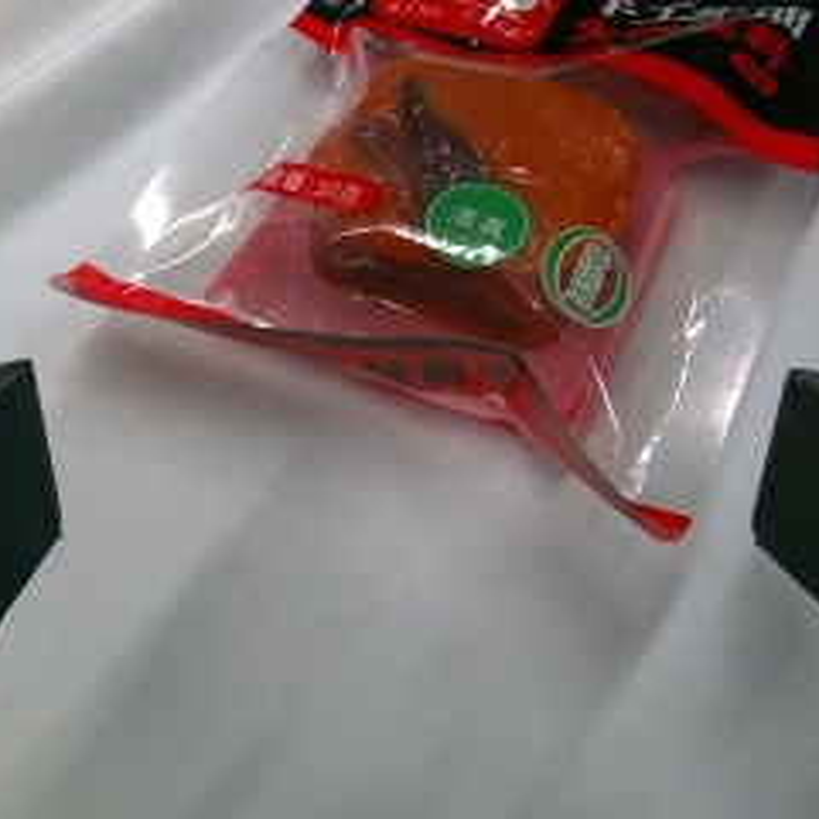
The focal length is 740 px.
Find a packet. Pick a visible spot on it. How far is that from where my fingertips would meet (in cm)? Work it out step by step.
Where the fingertips would meet: at (422, 452), depth ≈ 11.2 cm
Packet: at (489, 216), depth ≈ 12.2 cm
Forward = object depth − fingertip depth = 12.2 − 11.2 = 1.0 cm
Right of the fingertips ≈ 1.2 cm
Down from the fingertips ≈ -3.8 cm
Straight-line distance = √(forward² + right² + down²) = √(1.0² + 1.2² + (-3.8)²) = 4.1 cm
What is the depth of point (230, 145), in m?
0.166
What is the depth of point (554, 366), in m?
0.119
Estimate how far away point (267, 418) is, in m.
0.135
